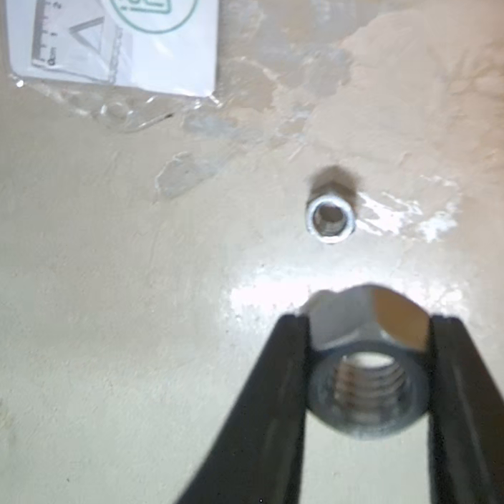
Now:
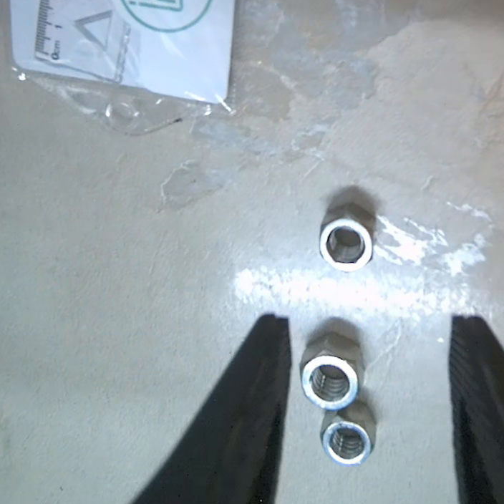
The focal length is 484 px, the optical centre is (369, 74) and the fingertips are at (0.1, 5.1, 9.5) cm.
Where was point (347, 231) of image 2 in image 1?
[330, 207]
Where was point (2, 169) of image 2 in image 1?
[2, 173]
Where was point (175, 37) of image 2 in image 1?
[164, 38]
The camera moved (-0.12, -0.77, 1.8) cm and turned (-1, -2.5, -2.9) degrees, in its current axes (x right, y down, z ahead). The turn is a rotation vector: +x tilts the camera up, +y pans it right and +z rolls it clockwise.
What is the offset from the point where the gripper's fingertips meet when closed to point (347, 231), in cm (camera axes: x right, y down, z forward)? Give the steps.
Same point in image 1: (330, 207)
Lens distortion: small
Without the rotation = (330, 207) rotated by (1, 2.5, 2.9) degrees = (345, 196)
Parallax in y = 196 − 231 = -35 px
Pixels from centre = 196 − 74 = 122 px
Depth = (focal length × move down − pixels from centre × move ahead) ÷ parallax = (484 × (-0.77) − 122 × 1.8) ÷ (-35) = (-372.68 − 219.6) ÷ (-35) = -592.28 ÷ (-35) = 16.9 cm
Right of the camera ≈ -0.8 cm
Down from the camera ≈ 5.1 cm
Offset = (right, down, depth) − fingertips = (-0.8, 5.1, 16.9) − (0.1, 5.1, 9.5) = (-0.9, 0.0, 7.4) cm
Is that point where the fingertips would close? no
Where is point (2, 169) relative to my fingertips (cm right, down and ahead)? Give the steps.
Same point in image 1: (2, 173)
Lens distortion: small
Without the rotation = (2, 173) rotated by (1, 2.5, 2.9) degrees = (31, 144)
Parallax in x = 31 − 2 = 29 px
Pixels from centre = 31 − 369 = -338 px
Depth = (focal length × move right − pixels from centre × move ahead) ÷ parallax = (484 × (-0.12) − (-338) × 1.8) ÷ 29 = (-58.08 − (-608.4)) ÷ 29 = 550.32 ÷ 29 = 19.0 cm
Right of the camera ≈ -14.5 cm
Down from the camera ≈ 3.5 cm
Offset = (right, down, depth) − fingertips = (-14.5, 3.5, 19.0) − (0.1, 5.1, 9.5) = (-14.6, -1.6, 9.5) cm
Is that point where the fingertips would close? no
